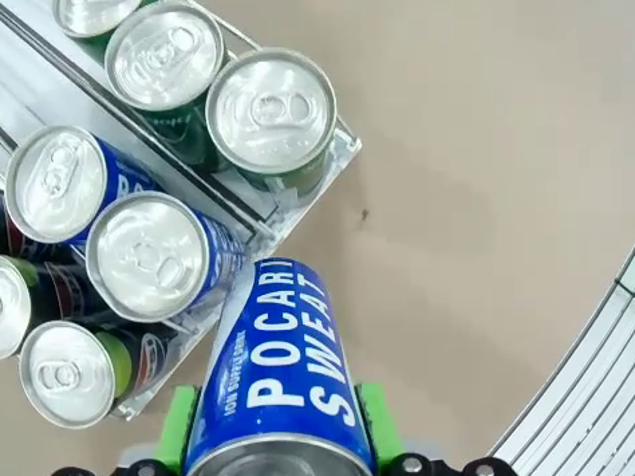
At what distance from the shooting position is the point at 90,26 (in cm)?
18.9

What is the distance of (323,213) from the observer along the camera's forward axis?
32.8cm

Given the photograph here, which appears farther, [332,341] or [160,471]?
[332,341]

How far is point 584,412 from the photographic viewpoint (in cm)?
46.2

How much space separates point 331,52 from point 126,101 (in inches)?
7.47

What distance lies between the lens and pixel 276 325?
0.14 meters

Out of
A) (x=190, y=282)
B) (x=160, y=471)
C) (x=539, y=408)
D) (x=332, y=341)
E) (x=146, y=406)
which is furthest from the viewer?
(x=539, y=408)

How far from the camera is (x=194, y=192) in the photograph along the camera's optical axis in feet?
1.04

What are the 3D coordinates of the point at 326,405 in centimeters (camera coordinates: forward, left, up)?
(10.9, -0.2, -3.9)

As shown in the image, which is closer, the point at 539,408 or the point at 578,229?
the point at 578,229

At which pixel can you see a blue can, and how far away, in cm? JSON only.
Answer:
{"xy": [276, 436], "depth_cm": 9.5}

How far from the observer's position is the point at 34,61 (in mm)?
322

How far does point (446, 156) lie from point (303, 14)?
0.486ft

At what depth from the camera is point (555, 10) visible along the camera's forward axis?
1.121 feet

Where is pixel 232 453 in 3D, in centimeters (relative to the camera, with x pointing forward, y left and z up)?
(9.5, 1.8, -4.6)

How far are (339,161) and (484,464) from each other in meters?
0.25

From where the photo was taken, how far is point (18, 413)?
316 mm

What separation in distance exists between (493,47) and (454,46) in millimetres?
33
